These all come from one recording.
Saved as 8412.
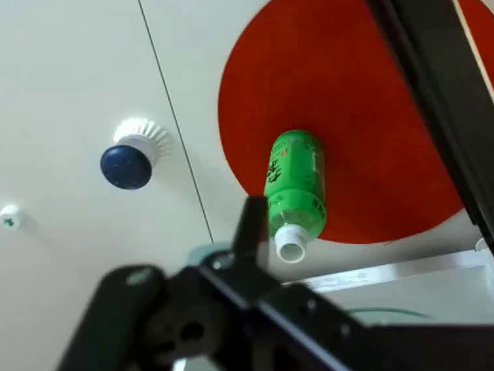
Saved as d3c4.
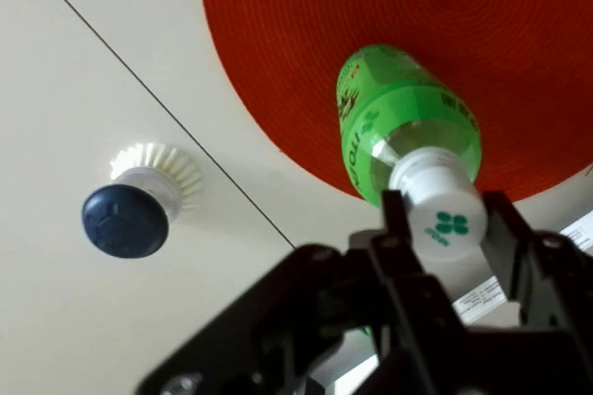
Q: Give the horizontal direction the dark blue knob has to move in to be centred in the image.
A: Right.
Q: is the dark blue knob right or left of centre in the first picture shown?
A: Left.
